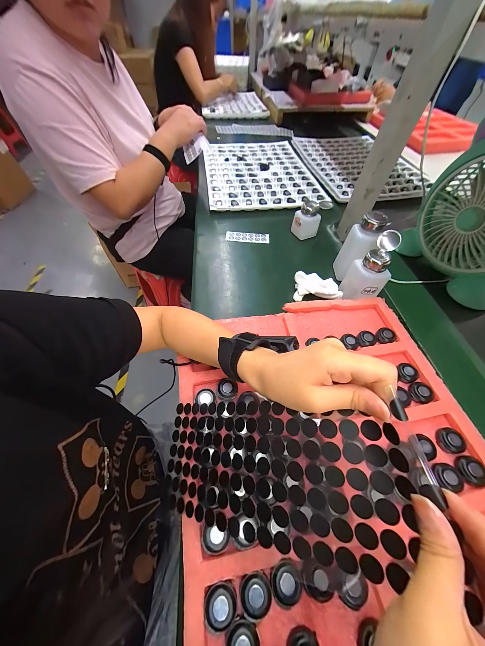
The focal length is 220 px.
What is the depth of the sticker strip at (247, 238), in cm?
55.4
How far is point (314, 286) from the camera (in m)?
0.41
